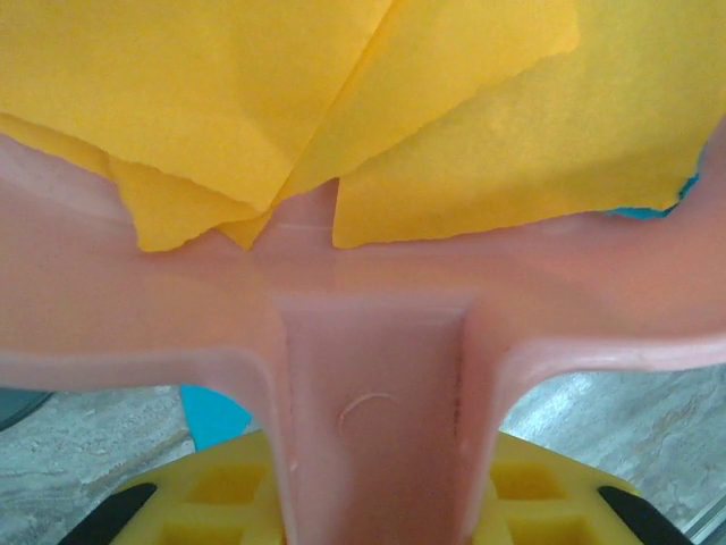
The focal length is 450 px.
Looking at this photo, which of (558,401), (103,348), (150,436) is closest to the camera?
(103,348)

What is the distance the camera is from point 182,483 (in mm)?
65

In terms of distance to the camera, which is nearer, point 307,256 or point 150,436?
point 307,256

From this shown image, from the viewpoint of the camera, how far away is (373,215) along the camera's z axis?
0.231 feet

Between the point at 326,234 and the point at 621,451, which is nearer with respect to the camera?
the point at 326,234

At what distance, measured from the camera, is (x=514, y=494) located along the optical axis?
0.07 m

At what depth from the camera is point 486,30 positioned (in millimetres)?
65

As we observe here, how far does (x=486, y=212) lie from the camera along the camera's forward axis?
72mm

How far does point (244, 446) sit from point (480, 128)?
0.07 m

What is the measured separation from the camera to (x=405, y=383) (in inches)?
2.22

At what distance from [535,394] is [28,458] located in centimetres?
39.5

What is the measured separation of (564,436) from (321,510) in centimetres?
38.0

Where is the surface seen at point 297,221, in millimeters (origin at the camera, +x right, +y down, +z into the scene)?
(-12, -9, 74)

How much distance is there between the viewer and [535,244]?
71 mm

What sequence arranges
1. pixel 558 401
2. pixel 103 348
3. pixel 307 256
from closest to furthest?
pixel 103 348, pixel 307 256, pixel 558 401

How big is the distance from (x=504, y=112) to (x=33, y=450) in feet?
1.29

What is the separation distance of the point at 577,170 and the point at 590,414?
1.254ft

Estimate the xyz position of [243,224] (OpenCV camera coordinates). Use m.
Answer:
(-0.020, -0.008, 0.071)

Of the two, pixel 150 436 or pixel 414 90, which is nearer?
pixel 414 90

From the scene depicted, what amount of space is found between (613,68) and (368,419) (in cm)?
6.3

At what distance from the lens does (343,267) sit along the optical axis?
0.06 m

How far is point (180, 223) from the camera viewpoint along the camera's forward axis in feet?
0.23

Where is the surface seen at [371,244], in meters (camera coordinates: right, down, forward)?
(0.000, -0.004, 0.070)
